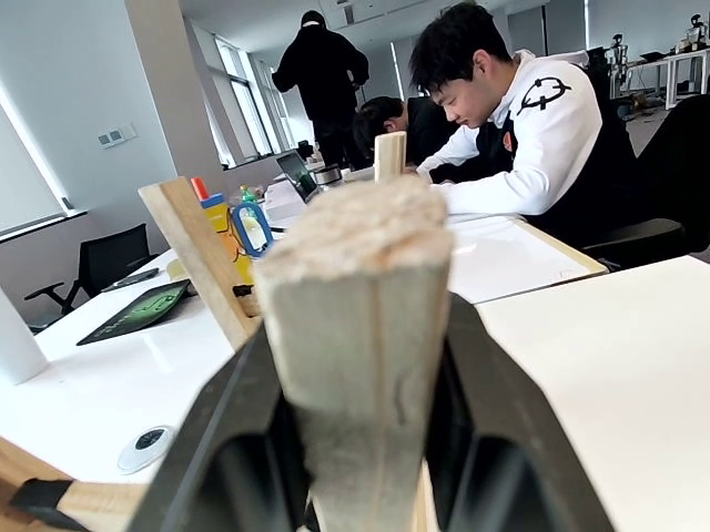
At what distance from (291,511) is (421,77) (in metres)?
0.951

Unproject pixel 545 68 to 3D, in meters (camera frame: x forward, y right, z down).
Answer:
(0.733, 0.397, -0.463)

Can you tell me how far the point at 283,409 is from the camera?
0.060 meters

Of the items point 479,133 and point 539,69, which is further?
point 479,133

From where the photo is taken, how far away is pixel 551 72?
2.338ft

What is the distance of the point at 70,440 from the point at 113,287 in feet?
2.608

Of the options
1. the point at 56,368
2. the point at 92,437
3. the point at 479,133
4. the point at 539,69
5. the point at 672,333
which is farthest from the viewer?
the point at 479,133

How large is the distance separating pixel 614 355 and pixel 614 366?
0.014 m

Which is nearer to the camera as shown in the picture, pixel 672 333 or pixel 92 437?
pixel 672 333

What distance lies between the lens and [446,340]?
0.222 ft

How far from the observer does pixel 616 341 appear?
30.8cm

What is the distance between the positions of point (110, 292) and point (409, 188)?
4.032 ft

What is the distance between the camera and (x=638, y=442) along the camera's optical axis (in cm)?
22.4

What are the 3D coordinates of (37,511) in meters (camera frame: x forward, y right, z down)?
(0.156, -0.155, 0.110)

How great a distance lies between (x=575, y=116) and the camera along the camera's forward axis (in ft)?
2.168

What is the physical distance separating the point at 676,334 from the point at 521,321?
0.126 m

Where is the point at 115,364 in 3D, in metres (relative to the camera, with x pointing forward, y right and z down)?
(0.559, -0.407, 0.137)

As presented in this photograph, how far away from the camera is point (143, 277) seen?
41.33 inches

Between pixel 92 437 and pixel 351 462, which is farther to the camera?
pixel 92 437

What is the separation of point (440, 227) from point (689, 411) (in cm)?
29.2

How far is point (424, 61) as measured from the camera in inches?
31.91

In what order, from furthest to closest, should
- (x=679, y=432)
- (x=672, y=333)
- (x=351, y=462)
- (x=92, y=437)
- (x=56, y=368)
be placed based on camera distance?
(x=56, y=368) > (x=92, y=437) > (x=672, y=333) > (x=679, y=432) > (x=351, y=462)

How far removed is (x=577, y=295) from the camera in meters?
0.385
